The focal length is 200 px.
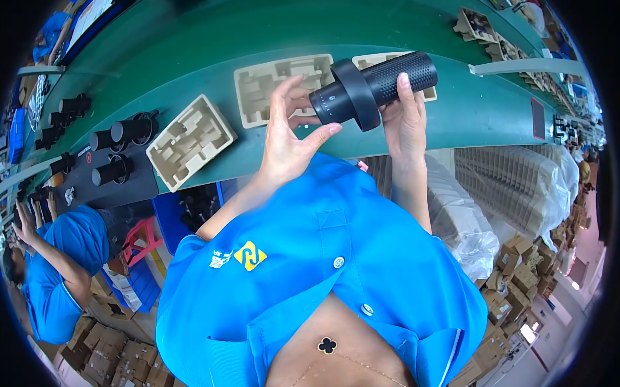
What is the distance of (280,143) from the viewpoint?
0.229 m

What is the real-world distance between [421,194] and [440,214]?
34.9cm

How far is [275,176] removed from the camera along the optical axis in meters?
0.246

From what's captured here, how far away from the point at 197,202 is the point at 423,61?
1407 mm

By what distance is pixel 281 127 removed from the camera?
0.736 feet

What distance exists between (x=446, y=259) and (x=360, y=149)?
440mm

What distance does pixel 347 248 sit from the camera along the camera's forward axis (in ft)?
0.562

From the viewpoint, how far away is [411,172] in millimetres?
265

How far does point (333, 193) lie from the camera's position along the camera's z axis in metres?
0.223

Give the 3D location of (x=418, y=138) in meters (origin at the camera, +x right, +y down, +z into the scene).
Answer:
(0.140, -0.070, 0.227)

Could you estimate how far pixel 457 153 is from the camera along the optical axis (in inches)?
53.11

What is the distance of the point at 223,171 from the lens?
563 mm

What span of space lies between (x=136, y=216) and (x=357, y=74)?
1096mm

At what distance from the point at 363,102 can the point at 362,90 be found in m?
0.015

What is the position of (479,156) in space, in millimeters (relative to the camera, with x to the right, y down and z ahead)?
(1276, -281, 1098)

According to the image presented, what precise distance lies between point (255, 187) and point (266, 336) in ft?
0.640

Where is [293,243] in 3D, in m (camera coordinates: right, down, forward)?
(-0.015, 0.045, 0.180)

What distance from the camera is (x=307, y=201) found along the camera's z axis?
211 mm
